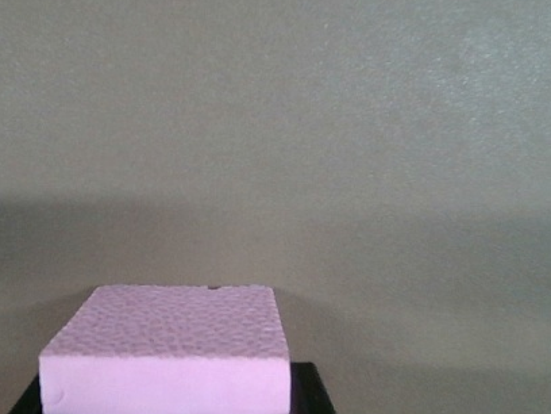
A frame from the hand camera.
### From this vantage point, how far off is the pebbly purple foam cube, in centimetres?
11.9 centimeters

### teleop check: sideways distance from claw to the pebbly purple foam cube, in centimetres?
Left by 0.1 centimeters

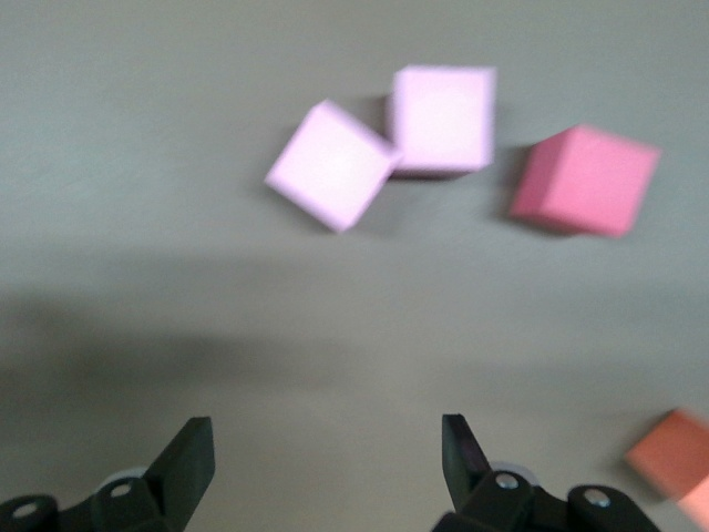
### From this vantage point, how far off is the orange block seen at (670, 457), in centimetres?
33.6 centimeters

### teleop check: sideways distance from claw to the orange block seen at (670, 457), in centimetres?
Right by 26.1 centimeters

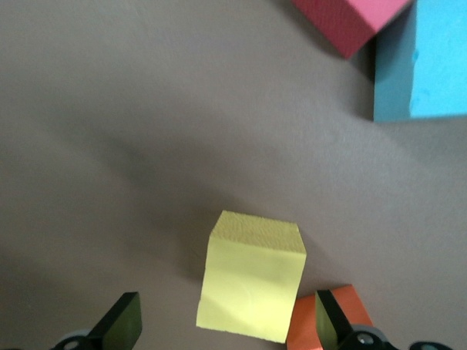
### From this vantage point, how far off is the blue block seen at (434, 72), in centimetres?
16.0 centimeters

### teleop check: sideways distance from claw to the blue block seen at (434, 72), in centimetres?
Right by 11.2 centimeters

